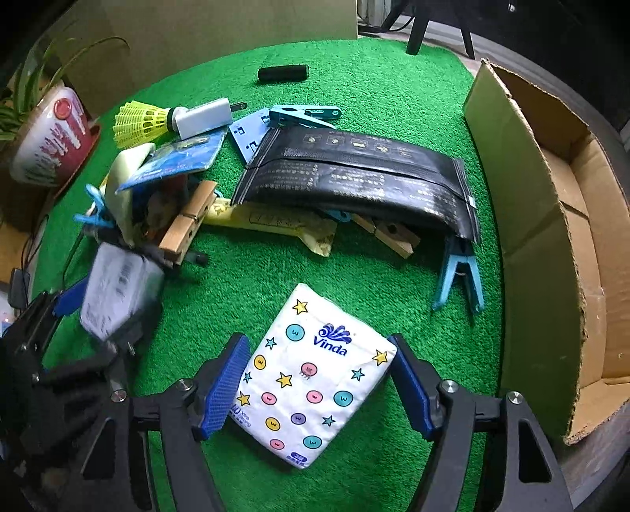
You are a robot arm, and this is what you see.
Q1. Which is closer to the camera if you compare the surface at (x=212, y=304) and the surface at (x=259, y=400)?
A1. surface at (x=259, y=400)

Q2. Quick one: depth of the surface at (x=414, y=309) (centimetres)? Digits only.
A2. 12.6

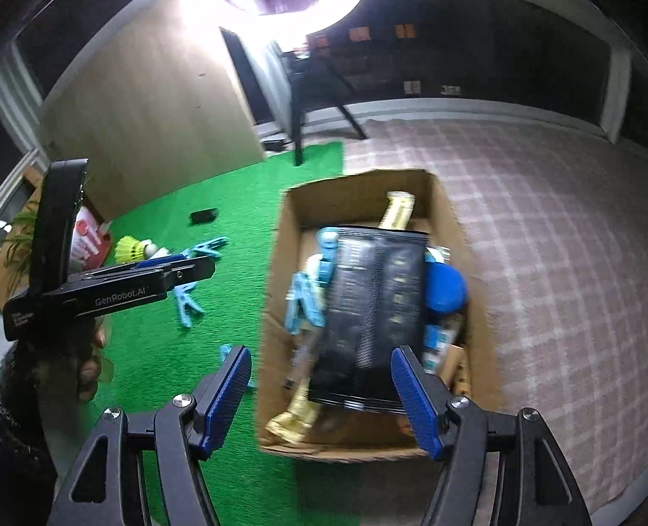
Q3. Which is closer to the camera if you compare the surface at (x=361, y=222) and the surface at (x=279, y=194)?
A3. surface at (x=361, y=222)

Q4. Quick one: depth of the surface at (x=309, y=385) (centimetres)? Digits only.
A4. 15.6

